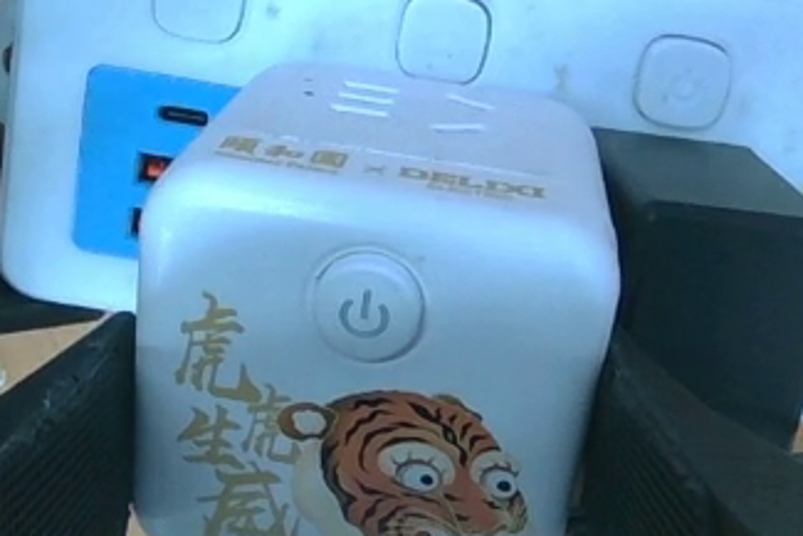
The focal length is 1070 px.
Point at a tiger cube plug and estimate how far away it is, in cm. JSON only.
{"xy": [357, 235], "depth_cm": 12.2}
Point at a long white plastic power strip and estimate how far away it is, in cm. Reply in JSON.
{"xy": [557, 23], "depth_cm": 18.0}
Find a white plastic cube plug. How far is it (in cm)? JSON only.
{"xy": [369, 332], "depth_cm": 12.5}
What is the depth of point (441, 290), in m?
0.123
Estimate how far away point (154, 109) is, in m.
0.182
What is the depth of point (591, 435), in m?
0.132
